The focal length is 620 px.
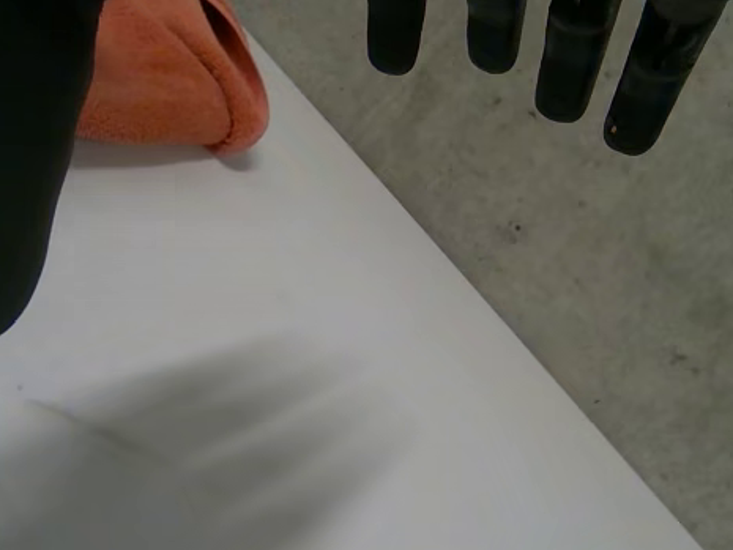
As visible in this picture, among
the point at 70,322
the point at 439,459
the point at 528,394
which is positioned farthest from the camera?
the point at 528,394

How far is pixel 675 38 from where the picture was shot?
11.5 centimetres

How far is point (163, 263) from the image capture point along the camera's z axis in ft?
1.02

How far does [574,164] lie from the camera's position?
62.3 centimetres

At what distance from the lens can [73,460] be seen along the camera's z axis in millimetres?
203

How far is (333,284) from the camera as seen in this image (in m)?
0.43

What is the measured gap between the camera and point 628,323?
24.06 inches

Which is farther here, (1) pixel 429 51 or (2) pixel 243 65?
(1) pixel 429 51

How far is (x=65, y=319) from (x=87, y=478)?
0.228ft

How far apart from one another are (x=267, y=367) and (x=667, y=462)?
477mm

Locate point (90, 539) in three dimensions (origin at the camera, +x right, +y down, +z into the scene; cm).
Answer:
(-8.5, 8.1, 18.8)

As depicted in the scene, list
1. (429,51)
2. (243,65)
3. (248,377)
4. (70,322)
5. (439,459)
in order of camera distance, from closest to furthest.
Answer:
(70,322)
(248,377)
(439,459)
(243,65)
(429,51)

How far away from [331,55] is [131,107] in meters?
0.43

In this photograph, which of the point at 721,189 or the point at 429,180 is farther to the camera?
the point at 429,180

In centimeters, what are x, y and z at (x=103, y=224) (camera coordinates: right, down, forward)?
(-12.7, -2.4, 30.0)

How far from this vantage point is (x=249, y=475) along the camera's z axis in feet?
0.82

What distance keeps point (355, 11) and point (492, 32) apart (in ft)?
2.06

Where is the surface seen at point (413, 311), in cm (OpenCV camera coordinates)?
(3.8, 2.9, 50.2)

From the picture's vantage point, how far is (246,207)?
0.42m

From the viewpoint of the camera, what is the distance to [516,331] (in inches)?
26.05

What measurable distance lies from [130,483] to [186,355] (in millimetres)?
74

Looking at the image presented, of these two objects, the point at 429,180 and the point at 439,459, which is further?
the point at 429,180

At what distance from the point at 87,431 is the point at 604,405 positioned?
21.29 inches
